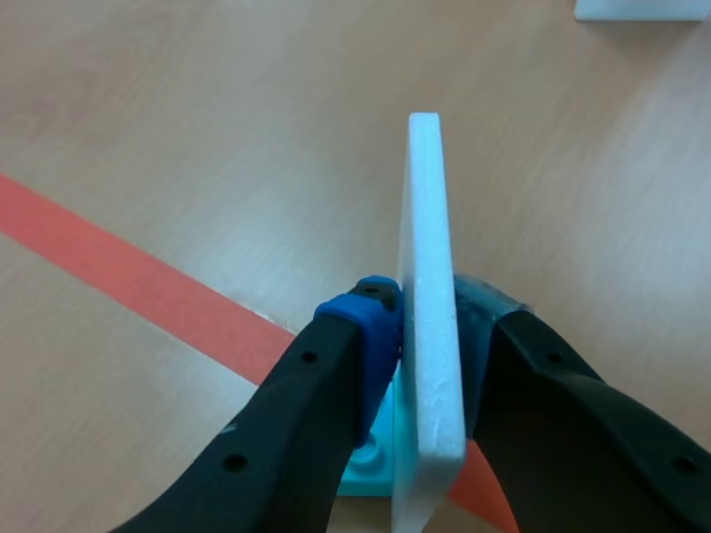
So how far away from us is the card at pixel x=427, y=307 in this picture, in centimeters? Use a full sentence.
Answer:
The depth of the card at pixel x=427, y=307 is 9.3 centimeters.
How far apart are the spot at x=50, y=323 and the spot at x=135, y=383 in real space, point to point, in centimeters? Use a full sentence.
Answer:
A straight line from the spot at x=50, y=323 to the spot at x=135, y=383 would be 3.9 centimeters long.
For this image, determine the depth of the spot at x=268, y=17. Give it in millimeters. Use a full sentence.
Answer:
The distance between the lens and the spot at x=268, y=17 is 258 millimeters.
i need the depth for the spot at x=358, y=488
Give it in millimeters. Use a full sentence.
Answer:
Seen from the camera, the spot at x=358, y=488 lies at a depth of 137 millimeters.
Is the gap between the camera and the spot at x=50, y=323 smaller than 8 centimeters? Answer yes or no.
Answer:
No
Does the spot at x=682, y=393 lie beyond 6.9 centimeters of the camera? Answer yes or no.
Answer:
Yes
